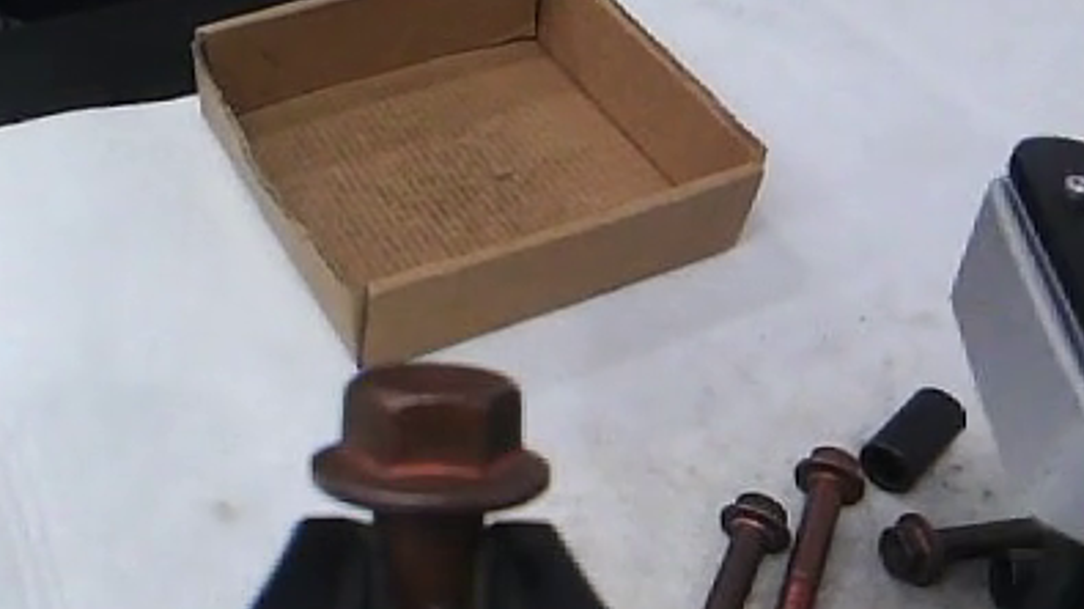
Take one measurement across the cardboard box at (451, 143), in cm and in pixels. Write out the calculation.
True size ≈ 16.7 cm
Edge pixels: (262, 207), (681, 67)
Apparent size = √((681 - 262)² + (207 - 67)²) = 442 px
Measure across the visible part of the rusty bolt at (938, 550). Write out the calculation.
True size ≈ 4.0 cm
Edge pixels: (879, 550), (1016, 550)
Apparent size = 1016 - 879 = 137 px
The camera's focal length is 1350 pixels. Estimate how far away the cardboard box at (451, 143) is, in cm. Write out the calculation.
Depth = focal length · true size / apparent size = 1350 · 16.7 / 442 = 51.0 cm
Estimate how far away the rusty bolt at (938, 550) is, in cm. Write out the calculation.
Depth = focal length · true size / apparent size = 1350 · 4.0 / 137 = 39.4 cm
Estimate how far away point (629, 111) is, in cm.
52.9
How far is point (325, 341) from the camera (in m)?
0.448
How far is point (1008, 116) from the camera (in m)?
0.554
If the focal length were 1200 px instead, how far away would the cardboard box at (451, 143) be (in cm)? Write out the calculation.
Depth = focal length · true size / apparent size = 1200 · 16.7 / 442 = 45.3 cm
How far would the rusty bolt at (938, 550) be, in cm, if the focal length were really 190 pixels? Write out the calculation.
Depth = focal length · true size / apparent size = 190 · 4.0 / 137 = 5.5 cm
